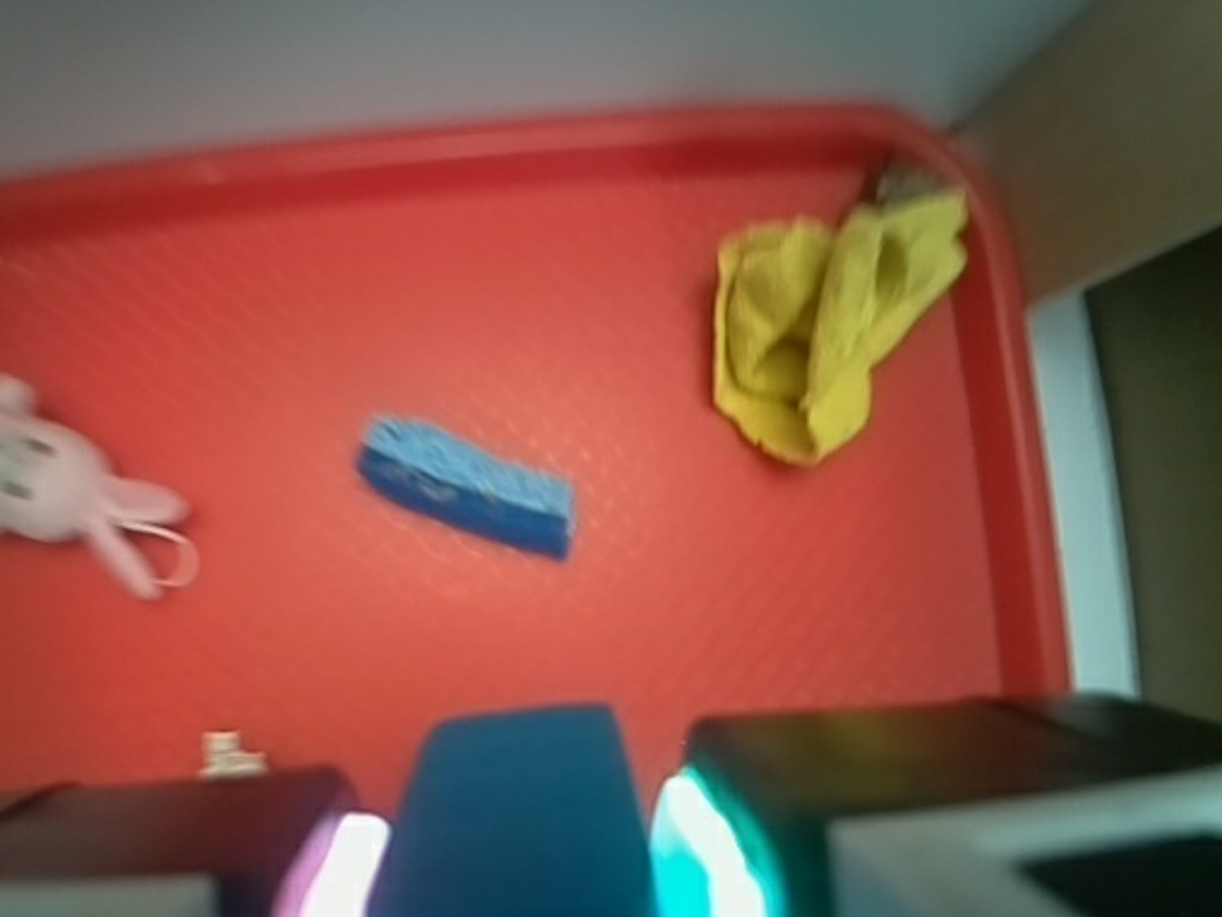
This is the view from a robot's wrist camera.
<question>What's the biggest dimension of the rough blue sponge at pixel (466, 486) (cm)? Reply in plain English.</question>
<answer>close to 7.6 cm</answer>
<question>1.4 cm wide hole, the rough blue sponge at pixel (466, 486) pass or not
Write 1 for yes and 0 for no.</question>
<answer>0</answer>
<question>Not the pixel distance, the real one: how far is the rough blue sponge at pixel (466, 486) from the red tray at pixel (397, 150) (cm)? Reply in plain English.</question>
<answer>Around 12.0 cm, point to point.</answer>
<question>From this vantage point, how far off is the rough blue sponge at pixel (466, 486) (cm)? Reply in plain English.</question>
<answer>The camera is 26.5 cm from the rough blue sponge at pixel (466, 486).</answer>
